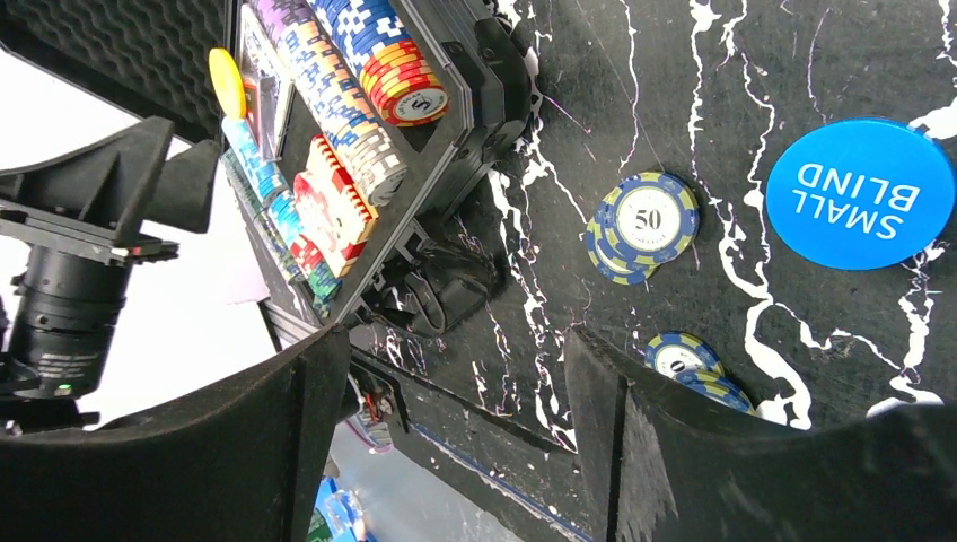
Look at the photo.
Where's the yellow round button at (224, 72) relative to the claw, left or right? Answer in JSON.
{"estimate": "left"}
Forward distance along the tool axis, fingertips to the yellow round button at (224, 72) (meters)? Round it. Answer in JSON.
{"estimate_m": 0.25}
